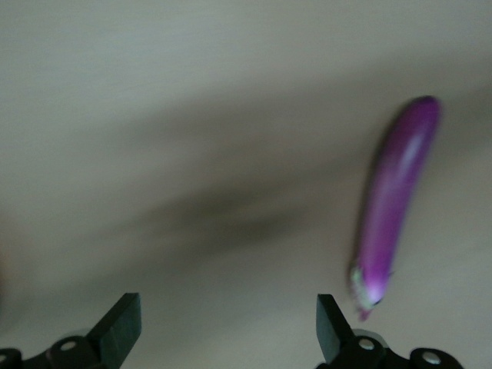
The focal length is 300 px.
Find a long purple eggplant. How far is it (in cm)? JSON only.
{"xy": [407, 142], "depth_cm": 26.1}
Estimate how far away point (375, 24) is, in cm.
24.8
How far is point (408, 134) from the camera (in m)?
0.261
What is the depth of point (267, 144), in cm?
26.5
